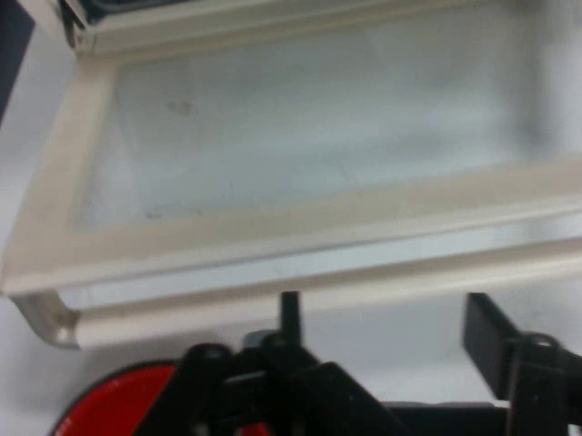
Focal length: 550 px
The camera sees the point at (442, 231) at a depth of 10.0 inches.
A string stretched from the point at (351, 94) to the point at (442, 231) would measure 8.2 inches.
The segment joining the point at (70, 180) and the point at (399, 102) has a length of 9.8 inches.
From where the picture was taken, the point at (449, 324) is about 15.4 inches away.
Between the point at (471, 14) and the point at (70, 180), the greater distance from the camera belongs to the point at (471, 14).
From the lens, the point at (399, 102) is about 16.9 inches away.
